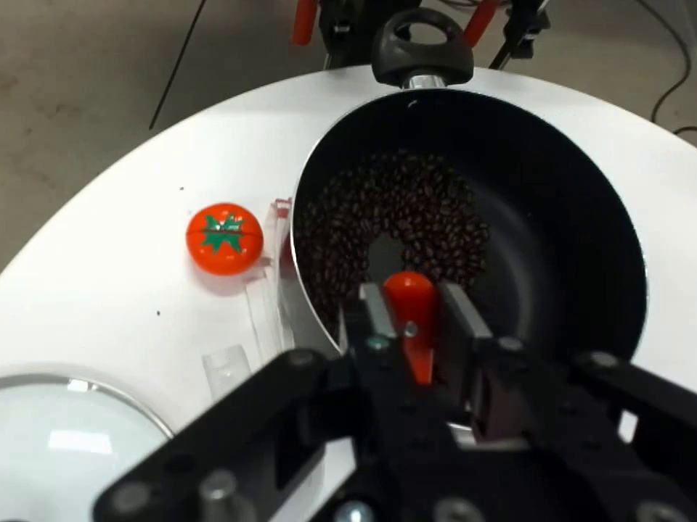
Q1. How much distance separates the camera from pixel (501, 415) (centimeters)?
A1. 11.7

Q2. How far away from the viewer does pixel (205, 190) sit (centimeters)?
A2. 44.2

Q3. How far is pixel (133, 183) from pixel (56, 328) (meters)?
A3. 0.129

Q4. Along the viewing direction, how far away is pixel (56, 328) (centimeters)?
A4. 38.2

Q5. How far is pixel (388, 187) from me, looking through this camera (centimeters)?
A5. 45.9

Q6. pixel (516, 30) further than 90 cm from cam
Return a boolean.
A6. false

